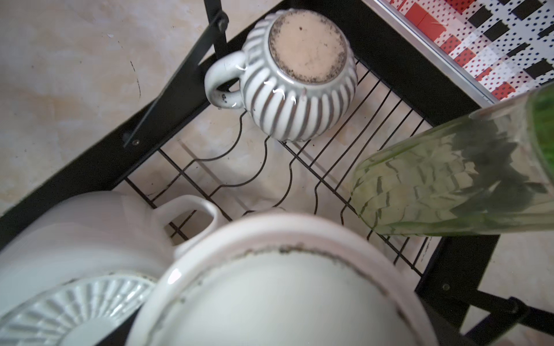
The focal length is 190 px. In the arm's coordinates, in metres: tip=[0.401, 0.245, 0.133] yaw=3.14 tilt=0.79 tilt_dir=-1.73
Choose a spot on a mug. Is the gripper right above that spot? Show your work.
Mug: pixel (293, 66)
Where the gripper would land: (262, 257)
Offset right in the picture ≈ 0.009 m
Offset up in the picture ≈ 0.128 m
Picture right, in the arm's axes = (cos(yaw), sin(yaw)) = (cos(3.14), sin(3.14)) = (-1.000, 0.002)
Picture up, in the arm's axes = (-sin(yaw), cos(yaw)) = (-0.002, -1.000)
Move = offset right × picture right + offset up × picture up = 0.009 × (-1.000, 0.002) + 0.128 × (-0.002, -1.000) = (-0.009, -0.128) m
Goal = tip + move = (0.401, 0.245) + (-0.009, -0.128) = (0.392, 0.117) m
Distance to move = √((-0.009)² + (-0.128)²) = 0.128 m
Lined up (within 0.02 m)? 0.128 ≥ 0.02, so no
